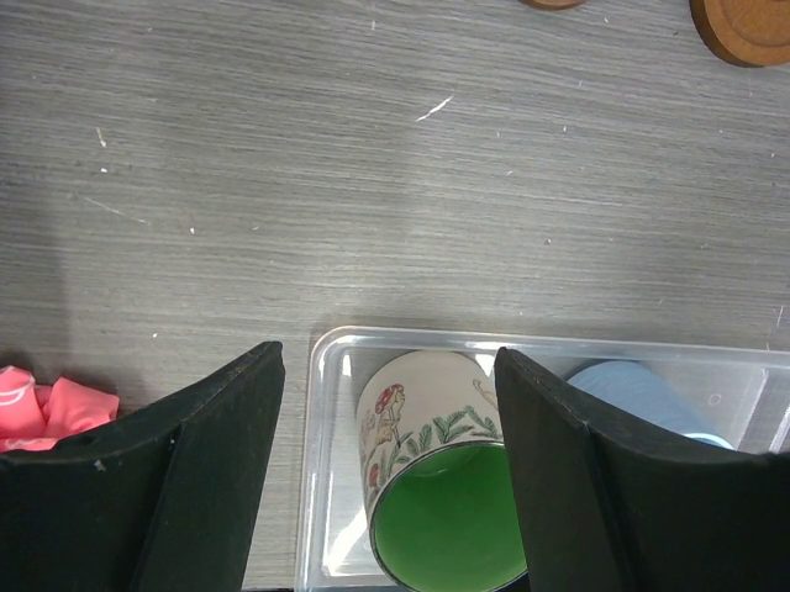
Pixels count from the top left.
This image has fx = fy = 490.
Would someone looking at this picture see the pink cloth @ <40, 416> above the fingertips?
No.
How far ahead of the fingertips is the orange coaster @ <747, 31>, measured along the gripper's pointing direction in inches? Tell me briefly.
8.8 inches in the pointing direction.
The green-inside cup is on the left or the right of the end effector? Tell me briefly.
I'd say right.
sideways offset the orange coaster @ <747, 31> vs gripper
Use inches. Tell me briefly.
Maybe 8.3 inches to the right.
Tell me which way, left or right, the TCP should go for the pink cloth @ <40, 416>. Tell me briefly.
Going by the photo, left.
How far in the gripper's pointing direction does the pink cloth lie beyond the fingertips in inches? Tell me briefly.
About 1.8 inches, forward only.
